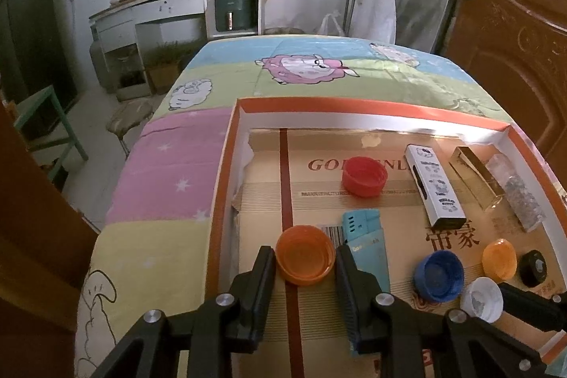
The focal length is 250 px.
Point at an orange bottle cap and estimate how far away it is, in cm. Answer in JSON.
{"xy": [305, 253], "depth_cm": 11.9}
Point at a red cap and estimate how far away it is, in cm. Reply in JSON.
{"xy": [365, 176], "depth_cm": 15.8}
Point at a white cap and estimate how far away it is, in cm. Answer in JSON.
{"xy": [483, 300], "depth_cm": 11.0}
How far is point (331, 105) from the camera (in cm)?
18.9
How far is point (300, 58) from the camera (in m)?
0.32
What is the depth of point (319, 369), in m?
0.10
